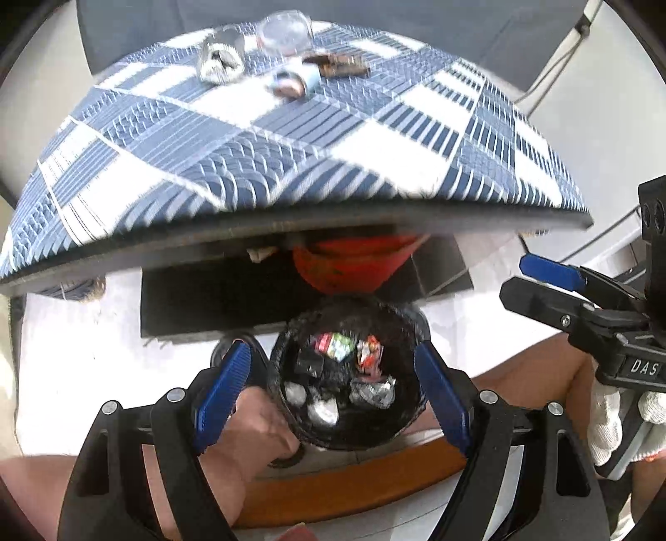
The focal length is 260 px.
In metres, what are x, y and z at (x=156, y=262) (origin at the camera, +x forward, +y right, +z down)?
(0.135, -0.112, -0.010)

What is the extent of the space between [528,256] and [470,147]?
12.6 cm

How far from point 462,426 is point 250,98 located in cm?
26.8

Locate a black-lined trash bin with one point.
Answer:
(345, 433)

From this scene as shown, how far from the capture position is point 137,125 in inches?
6.02

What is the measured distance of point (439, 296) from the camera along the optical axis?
0.607 metres

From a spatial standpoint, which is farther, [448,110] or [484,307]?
[484,307]

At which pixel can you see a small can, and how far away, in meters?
(294,80), 0.169 meters

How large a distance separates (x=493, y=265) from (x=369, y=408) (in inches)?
22.05

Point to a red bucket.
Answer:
[353,267]

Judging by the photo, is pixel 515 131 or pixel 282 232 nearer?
pixel 282 232

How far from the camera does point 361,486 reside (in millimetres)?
234

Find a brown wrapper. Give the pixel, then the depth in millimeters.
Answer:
[336, 66], 197 millimeters

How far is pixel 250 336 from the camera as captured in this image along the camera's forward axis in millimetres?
487

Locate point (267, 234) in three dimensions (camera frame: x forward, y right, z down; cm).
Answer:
(14.2, -3.8, -2.5)

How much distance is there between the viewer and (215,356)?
1.523ft

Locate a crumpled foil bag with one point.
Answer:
(371, 390)

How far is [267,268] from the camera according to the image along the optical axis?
49.8 cm

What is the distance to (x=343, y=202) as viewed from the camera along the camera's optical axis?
5.77 inches

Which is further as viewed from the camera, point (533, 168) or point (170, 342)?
point (170, 342)

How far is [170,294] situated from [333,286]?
0.329m

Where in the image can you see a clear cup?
(285,35)

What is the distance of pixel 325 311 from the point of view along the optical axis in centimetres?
39.5
